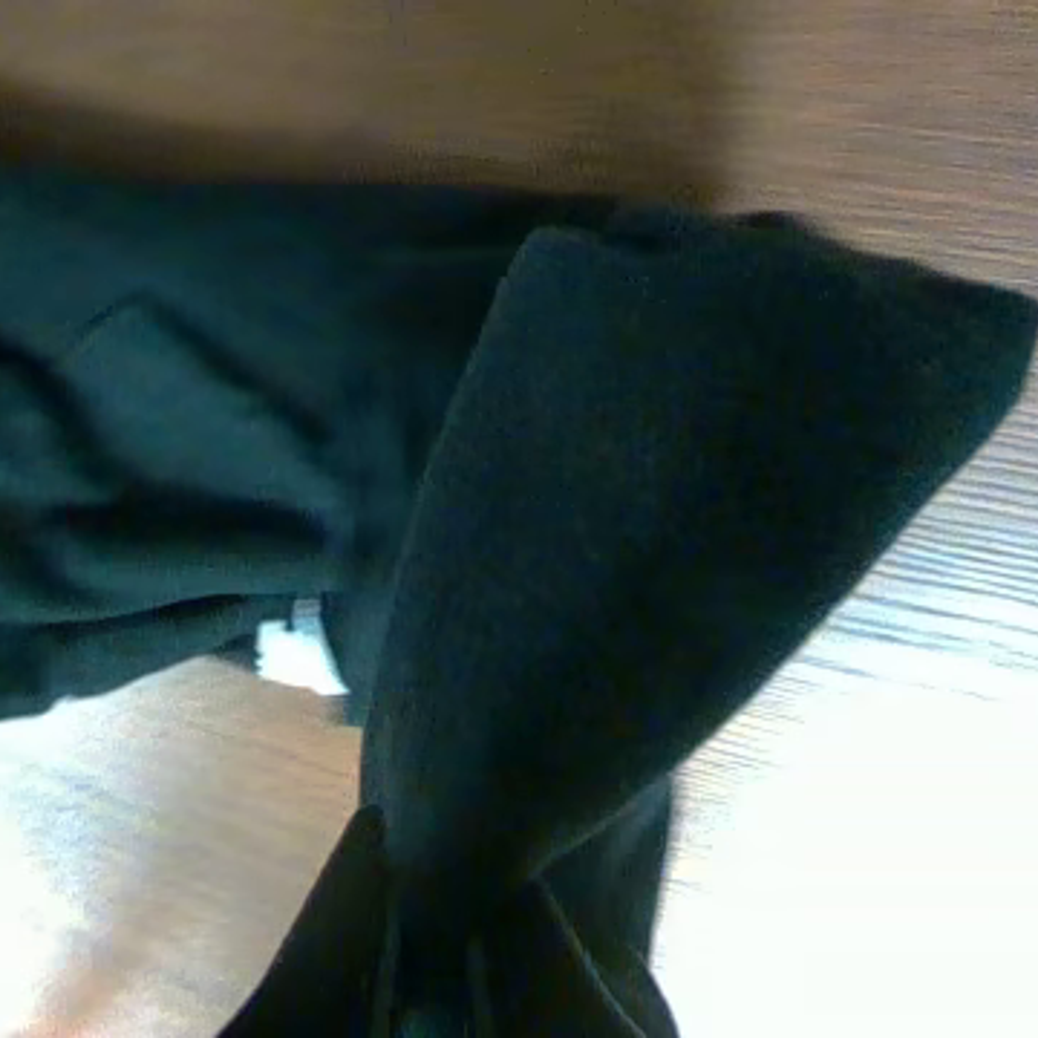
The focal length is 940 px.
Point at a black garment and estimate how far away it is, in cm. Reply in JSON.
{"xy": [162, 364], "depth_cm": 23.2}
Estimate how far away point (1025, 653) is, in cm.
20.1
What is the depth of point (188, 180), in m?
0.22
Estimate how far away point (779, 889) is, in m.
0.24
